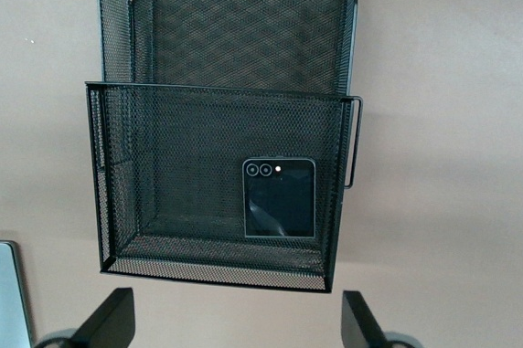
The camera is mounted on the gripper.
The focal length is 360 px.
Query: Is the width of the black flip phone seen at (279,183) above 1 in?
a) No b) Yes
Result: b) Yes
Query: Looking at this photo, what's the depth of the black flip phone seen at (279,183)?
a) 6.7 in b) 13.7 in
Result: b) 13.7 in
